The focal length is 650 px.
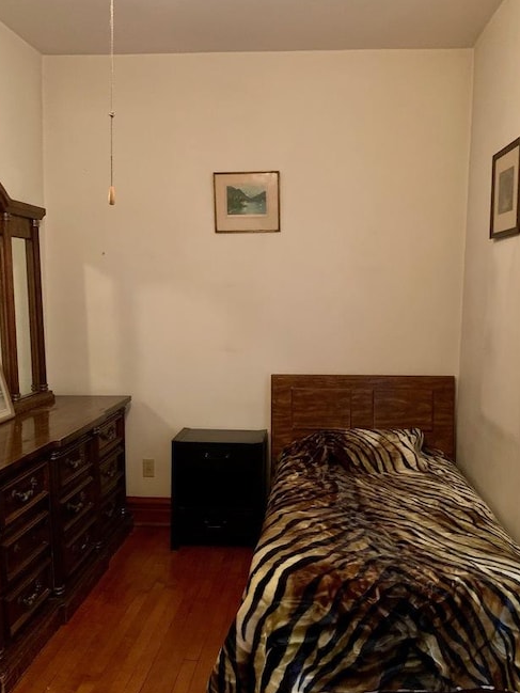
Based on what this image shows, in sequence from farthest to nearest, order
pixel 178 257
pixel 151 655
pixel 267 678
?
pixel 178 257
pixel 151 655
pixel 267 678

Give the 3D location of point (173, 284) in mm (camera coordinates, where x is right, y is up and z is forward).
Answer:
(-504, 359, 3789)

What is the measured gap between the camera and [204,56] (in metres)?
3.66

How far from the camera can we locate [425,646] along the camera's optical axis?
196 centimetres

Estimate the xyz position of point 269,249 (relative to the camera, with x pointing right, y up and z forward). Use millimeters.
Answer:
(55, 555, 3733)

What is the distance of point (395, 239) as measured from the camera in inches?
145

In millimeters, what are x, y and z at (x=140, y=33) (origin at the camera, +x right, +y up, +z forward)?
(-612, 1599, 3373)

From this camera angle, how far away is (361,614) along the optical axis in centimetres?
199

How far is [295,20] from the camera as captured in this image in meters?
3.19

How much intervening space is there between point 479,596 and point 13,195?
2.89 meters

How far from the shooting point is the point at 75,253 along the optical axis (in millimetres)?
3824

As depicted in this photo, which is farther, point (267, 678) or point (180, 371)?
point (180, 371)

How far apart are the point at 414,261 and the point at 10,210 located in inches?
85.5

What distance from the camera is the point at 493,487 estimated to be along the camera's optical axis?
2.93m

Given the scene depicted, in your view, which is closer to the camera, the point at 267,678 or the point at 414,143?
the point at 267,678

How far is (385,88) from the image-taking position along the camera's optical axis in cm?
362

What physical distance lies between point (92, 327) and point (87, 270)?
0.33 metres

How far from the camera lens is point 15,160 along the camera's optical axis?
343cm

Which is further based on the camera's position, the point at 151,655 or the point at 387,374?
the point at 387,374

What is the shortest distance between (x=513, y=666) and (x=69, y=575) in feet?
6.04

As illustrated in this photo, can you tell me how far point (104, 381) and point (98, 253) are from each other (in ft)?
2.48

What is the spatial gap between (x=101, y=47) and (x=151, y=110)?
15.9 inches

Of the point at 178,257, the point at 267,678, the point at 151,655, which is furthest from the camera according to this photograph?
the point at 178,257
